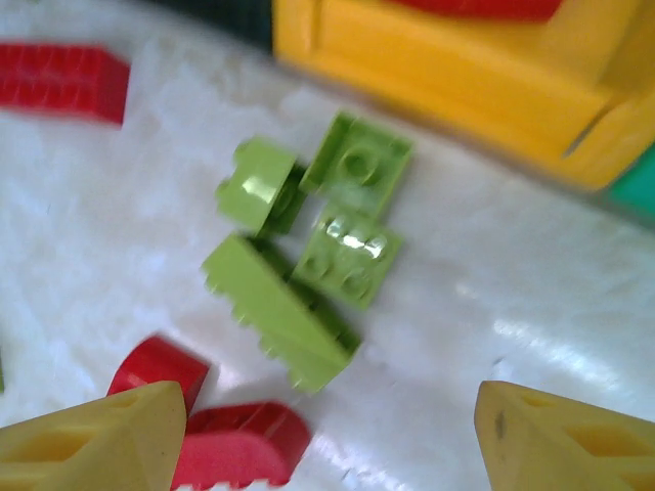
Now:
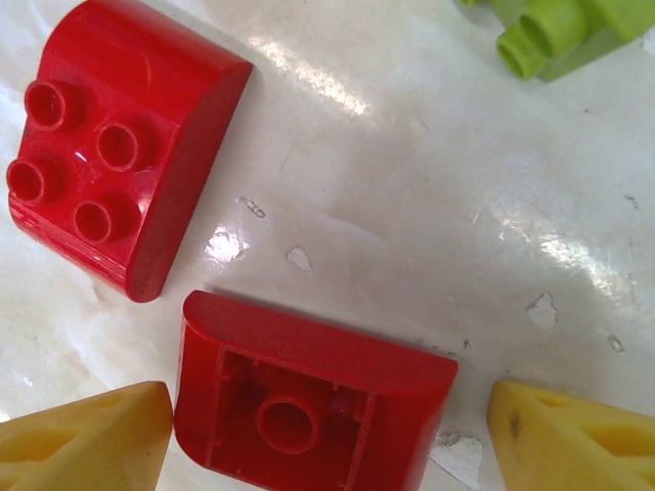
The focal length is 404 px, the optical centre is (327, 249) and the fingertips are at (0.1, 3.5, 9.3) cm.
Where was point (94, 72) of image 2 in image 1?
[142, 377]
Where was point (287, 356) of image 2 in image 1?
out of view
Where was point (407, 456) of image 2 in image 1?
out of view
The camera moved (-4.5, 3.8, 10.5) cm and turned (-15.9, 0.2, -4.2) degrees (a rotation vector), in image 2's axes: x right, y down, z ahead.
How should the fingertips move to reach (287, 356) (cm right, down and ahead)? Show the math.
Same point in image 1: out of view, so can't triangulate
Depth by eye ≈ 7.9 cm
Right of the camera = (x - centre x) · depth / focal length = (287 - 327) · 7.9 / 404 = -0.8 cm
Down from the camera = (y - centre y) · depth / focal length = (356 - 249) · 7.9 / 404 = 2.1 cm
From the fingertips = (right, down, depth) - fingertips = (-0.8, 2.1, 7.9) - (0.1, 3.5, 9.3) = (-0.9, -1.4, -1.4) cm
If I closed now, would that point be between the fingertips? no
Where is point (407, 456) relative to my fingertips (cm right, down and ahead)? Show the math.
Same point in image 1: out of view, so can't triangulate
Depth by eye ≈ 7.9 cm
Right of the camera = (x - centre x) · depth / focal length = (407 - 327) · 7.9 / 404 = 1.6 cm
Down from the camera = (y - centre y) · depth / focal length = (456 - 249) · 7.9 / 404 = 4.0 cm
From the fingertips = (right, down, depth) - fingertips = (1.6, 4.0, 7.9) - (0.1, 3.5, 9.3) = (1.5, 0.5, -1.4) cm
If I closed now, would that point be between the fingertips? yes
